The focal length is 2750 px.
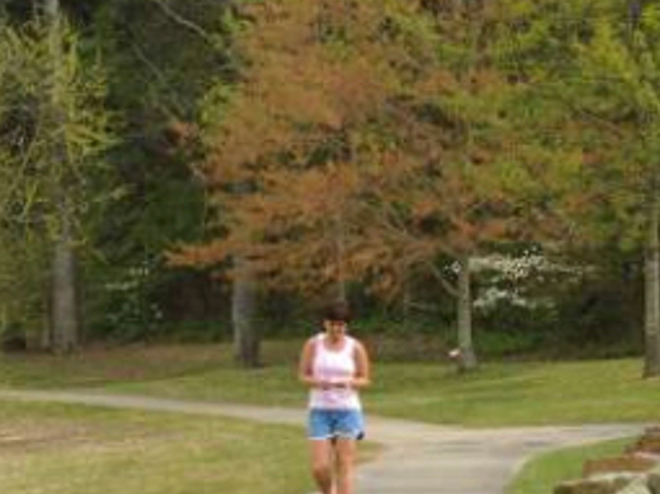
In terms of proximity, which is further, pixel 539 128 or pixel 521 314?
pixel 521 314

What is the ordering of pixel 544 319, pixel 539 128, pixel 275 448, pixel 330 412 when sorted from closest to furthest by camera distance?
pixel 330 412 < pixel 275 448 < pixel 539 128 < pixel 544 319

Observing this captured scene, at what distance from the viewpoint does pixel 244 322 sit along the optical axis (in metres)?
58.1

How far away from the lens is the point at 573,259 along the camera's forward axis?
59.4m

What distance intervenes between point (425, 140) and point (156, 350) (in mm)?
17628

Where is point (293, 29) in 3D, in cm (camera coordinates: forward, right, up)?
(5108, -67, 402)

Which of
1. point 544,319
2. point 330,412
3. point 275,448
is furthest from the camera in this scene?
point 544,319

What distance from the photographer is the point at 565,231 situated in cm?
5009

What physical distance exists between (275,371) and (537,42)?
1170cm

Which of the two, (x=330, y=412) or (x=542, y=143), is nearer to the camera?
(x=330, y=412)

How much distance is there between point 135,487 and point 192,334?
118 feet

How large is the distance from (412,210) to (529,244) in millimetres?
10395

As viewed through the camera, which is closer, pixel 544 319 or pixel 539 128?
pixel 539 128

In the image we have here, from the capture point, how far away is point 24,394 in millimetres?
55428

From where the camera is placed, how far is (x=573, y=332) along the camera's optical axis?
60.3 metres

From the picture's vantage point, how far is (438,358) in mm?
59476

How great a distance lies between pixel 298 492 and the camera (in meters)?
31.4

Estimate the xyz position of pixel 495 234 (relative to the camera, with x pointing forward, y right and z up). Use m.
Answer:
(49.59, 2.96, 0.23)

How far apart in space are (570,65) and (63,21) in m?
18.5

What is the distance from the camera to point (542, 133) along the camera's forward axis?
47902mm

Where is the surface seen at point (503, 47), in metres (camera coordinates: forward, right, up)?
(48.68, 3.03, 3.49)

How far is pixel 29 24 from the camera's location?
195 feet

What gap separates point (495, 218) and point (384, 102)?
9.80 feet
